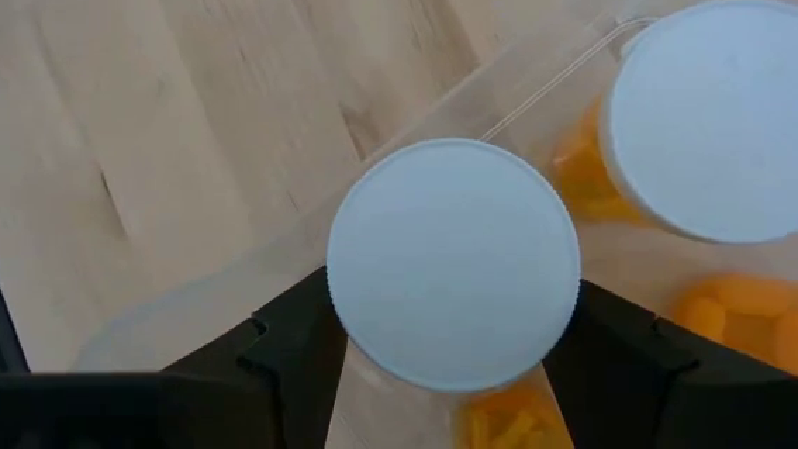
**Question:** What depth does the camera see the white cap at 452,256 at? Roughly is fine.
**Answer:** 3in

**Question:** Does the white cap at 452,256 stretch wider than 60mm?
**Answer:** Nope

